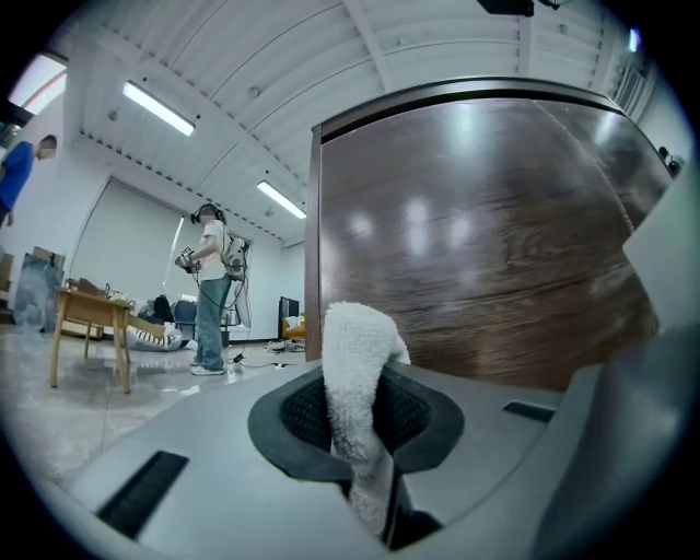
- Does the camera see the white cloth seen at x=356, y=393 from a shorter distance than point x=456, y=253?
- yep
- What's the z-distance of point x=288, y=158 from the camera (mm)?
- 2410 mm
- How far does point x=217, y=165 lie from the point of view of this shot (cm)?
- 219.2 cm
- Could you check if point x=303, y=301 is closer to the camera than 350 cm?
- nope
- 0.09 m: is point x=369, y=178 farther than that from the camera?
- yep
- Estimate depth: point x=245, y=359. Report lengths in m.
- 1.824 m
